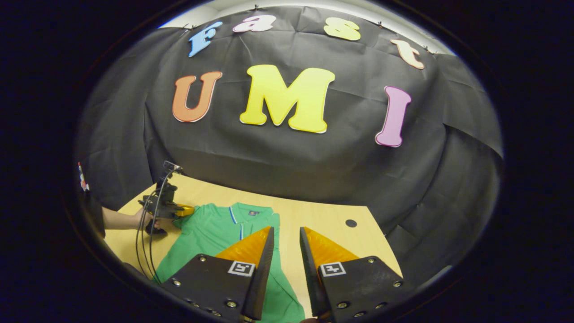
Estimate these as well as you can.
Prompt: Going by depth from the camera, is the shirt at (210, 233) the nearer one relative to the point at (260, 203)? Answer in JSON.
Response: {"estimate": true}

Prompt: Tell me how far into the scene the latter at (394, 116) sits, measured from the camera. (in inches) Answer in JSON.
Response: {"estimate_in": 17.4}

Prompt: How far off is the point at (370, 232) from whoever took this picture in inches? Answer in JSON.
Response: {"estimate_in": 17.7}

Prompt: what is distance of the point at (391, 103) to the camera
(in inches) Answer in JSON.
Response: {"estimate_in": 16.7}

